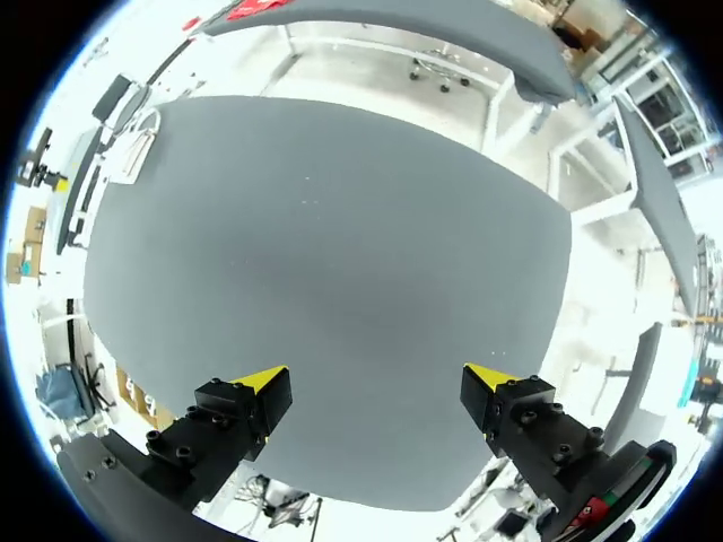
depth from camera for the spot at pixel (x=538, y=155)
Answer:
I'd estimate 1.154 metres.
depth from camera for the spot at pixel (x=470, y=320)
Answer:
I'd estimate 0.332 metres.
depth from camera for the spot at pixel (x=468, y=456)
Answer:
I'd estimate 0.322 metres.
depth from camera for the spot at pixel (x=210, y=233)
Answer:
I'd estimate 0.323 metres.
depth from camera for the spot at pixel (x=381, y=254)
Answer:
I'd estimate 0.331 metres.
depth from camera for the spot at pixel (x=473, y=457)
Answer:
I'd estimate 0.322 metres.
